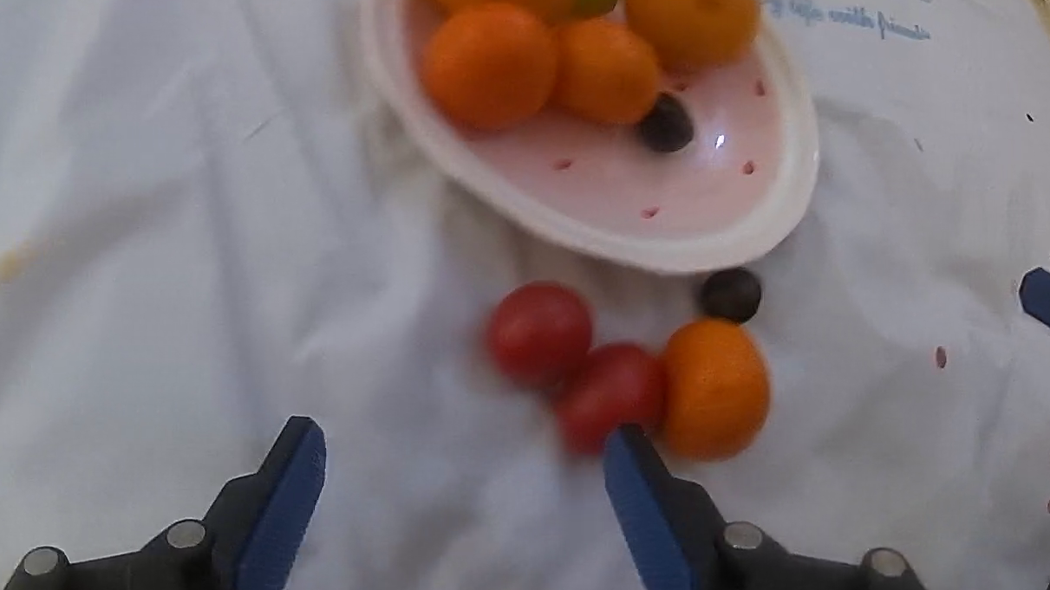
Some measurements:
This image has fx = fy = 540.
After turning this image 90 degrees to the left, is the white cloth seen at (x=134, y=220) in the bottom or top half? Bottom.
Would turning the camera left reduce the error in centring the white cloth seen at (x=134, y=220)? Yes.
